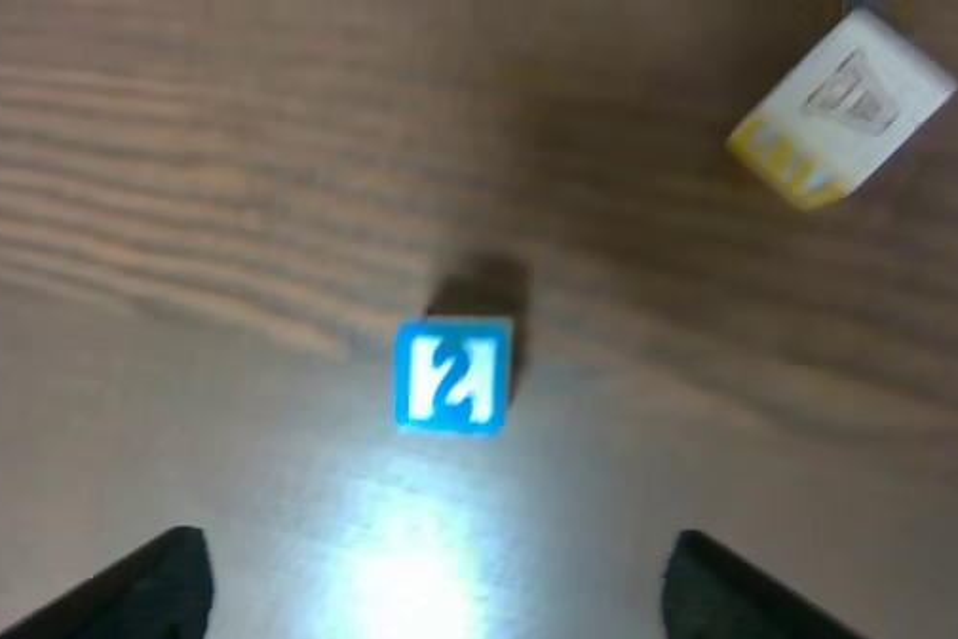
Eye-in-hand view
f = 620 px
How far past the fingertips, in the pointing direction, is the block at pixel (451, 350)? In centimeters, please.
7.6

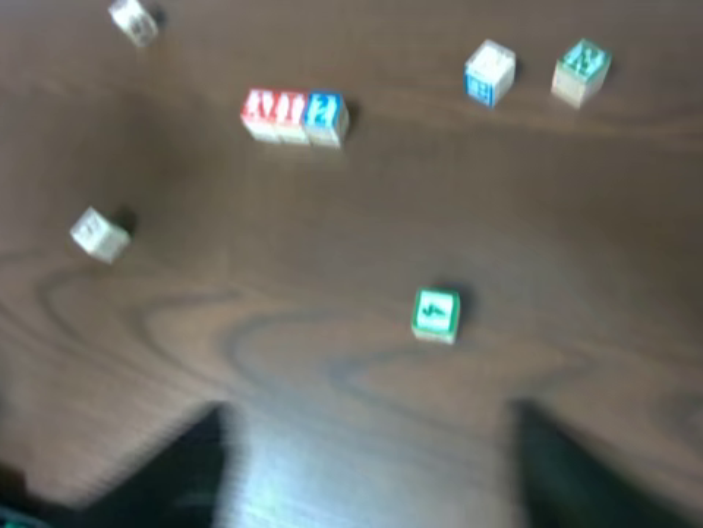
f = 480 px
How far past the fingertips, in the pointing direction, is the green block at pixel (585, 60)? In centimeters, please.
32.9

